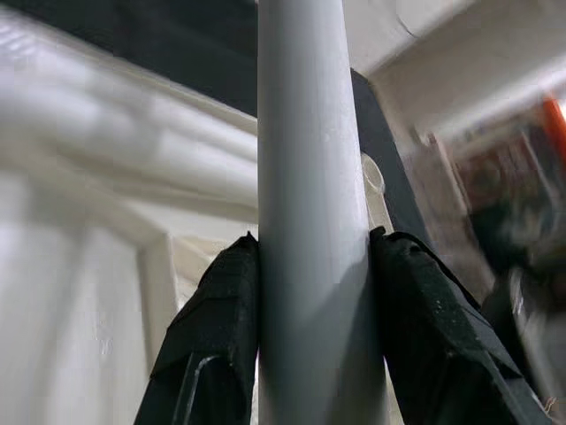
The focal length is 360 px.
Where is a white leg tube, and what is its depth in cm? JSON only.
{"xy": [321, 360], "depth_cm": 7.6}
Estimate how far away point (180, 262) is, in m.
0.234
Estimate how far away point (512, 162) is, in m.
0.938
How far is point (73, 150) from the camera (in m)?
0.187
